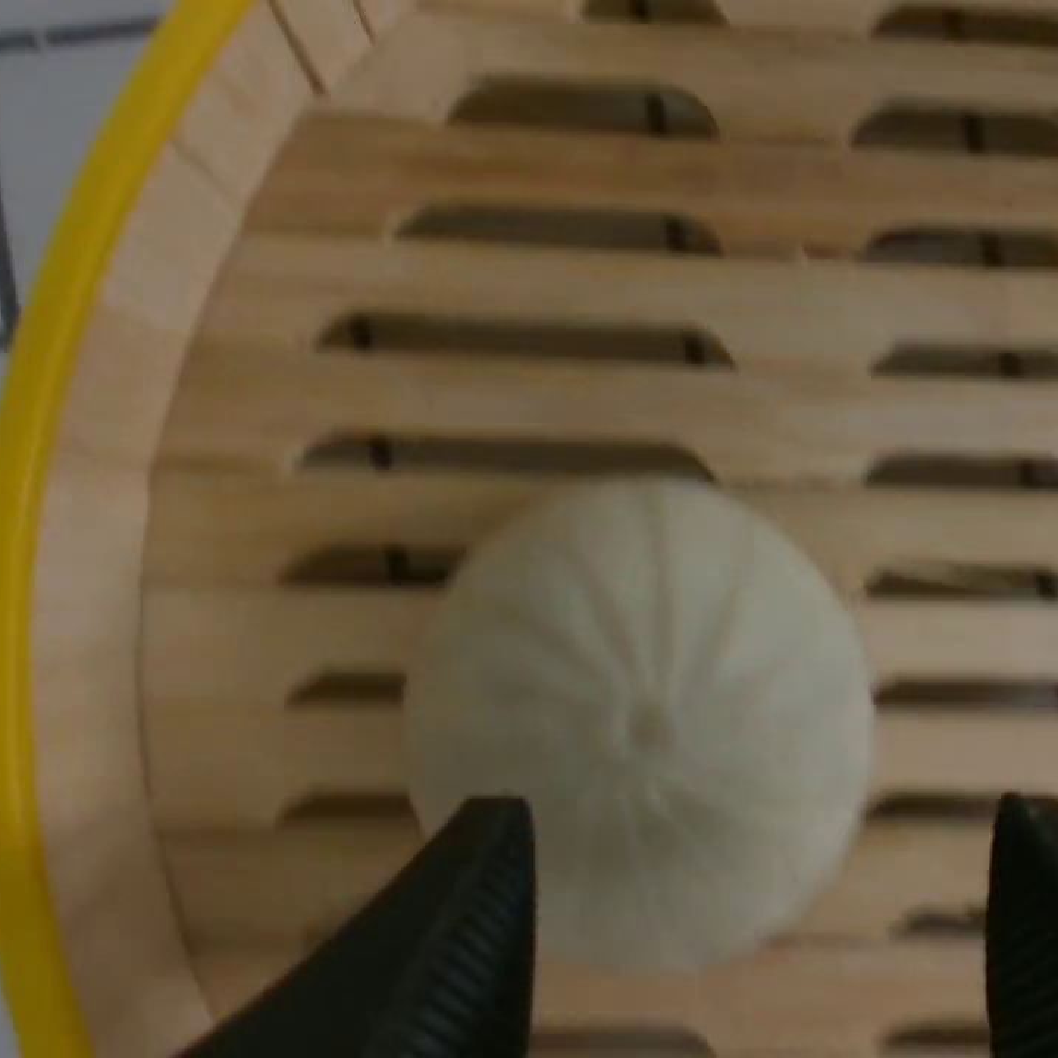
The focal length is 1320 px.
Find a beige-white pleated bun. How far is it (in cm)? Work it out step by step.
Location: (639, 729)
Edges: (477, 545), (809, 904)
Size in the image = √((809 − 477)² + (904 − 545)²) = 489 px
Real size ≈ 5.4 cm
Depth = focal length × real size / size in the image = 1320 × 5.4 / 489 = 14.6 cm
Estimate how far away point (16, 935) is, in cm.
12.6
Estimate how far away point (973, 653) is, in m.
0.177
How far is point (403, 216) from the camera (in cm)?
17.3
